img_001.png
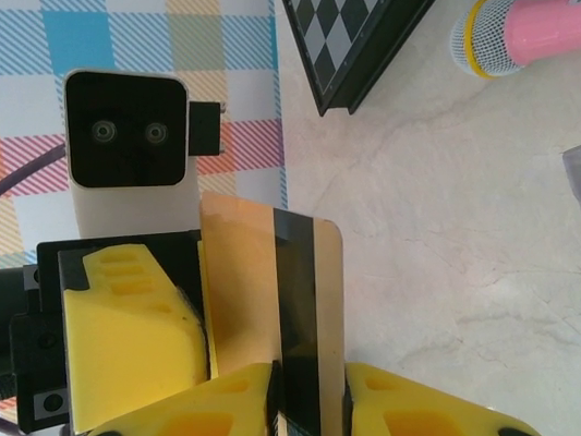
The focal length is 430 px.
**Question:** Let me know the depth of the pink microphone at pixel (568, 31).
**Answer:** approximately 22.8cm

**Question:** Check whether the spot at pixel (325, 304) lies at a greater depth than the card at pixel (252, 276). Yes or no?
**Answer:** no

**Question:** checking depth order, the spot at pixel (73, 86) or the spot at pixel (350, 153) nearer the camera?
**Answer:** the spot at pixel (73, 86)

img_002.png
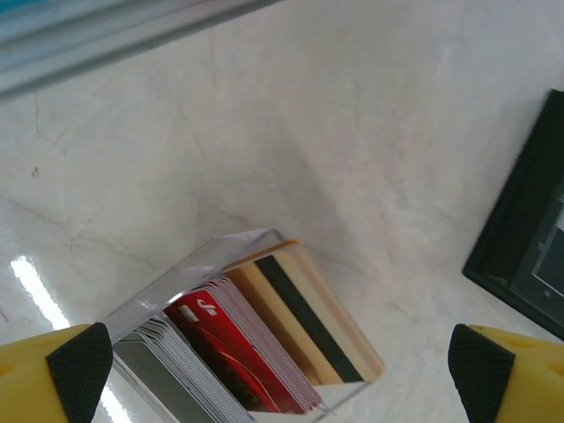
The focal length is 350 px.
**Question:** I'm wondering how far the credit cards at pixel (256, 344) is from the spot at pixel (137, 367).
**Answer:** approximately 5.8cm

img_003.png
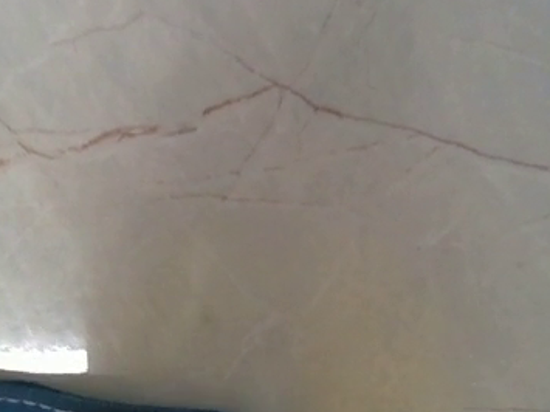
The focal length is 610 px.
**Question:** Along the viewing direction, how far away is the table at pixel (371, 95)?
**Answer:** approximately 8.1cm

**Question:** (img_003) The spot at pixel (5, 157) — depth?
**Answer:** approximately 8.3cm

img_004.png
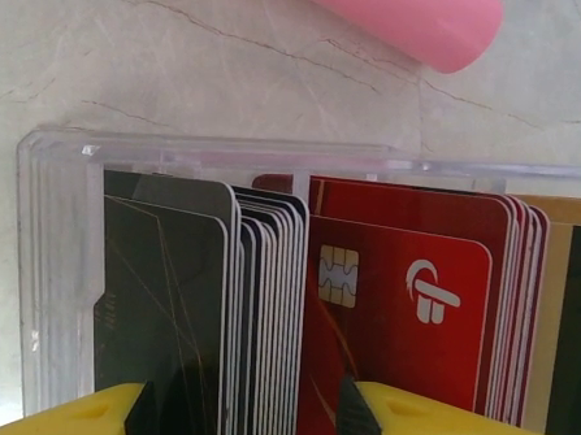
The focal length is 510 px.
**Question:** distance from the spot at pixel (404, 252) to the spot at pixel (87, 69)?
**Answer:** approximately 8.3cm

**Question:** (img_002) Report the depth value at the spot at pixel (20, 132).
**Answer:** approximately 18.3cm

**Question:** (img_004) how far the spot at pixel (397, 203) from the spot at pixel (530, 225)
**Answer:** approximately 2.0cm

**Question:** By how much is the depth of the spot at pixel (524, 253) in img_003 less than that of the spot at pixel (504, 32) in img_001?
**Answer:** 16.9cm

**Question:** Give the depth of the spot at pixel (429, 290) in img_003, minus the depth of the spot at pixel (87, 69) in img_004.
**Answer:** -2.9cm

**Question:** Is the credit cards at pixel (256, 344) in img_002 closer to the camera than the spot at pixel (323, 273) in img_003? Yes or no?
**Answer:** no

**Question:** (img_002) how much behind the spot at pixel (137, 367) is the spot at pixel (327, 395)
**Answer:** approximately 8.1cm

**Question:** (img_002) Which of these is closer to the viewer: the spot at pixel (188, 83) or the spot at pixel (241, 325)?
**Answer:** the spot at pixel (241, 325)

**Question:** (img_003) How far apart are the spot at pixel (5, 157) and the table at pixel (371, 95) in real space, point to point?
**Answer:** approximately 5.1cm

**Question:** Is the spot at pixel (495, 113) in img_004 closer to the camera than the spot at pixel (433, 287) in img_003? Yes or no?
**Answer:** no

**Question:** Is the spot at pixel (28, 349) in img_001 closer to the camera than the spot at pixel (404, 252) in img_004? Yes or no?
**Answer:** no

